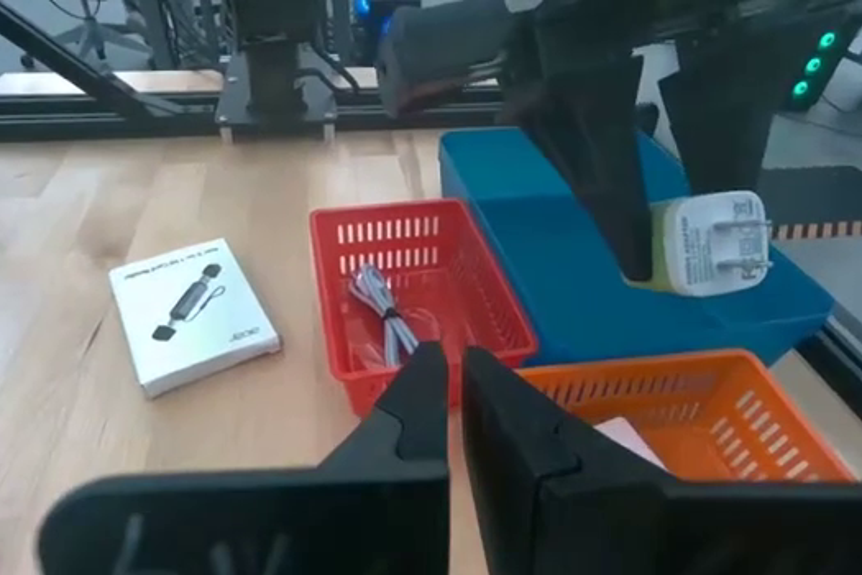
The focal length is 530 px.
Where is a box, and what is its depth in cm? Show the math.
Location: (196, 326)
Opposite edges: (127, 335), (250, 289)
Size in pixels = √((250 − 127)² + (335 − 289)²) = 131 px
Physical size ≈ 8.3 cm
Depth = focal length × physical size ÷ size in pixels = 530 × 8.3 ÷ 131 = 33.6 cm
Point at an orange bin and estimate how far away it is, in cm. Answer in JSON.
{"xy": [703, 403], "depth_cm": 31.0}
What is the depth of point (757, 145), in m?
0.19
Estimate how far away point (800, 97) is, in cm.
300.9
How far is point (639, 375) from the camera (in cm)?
28.8
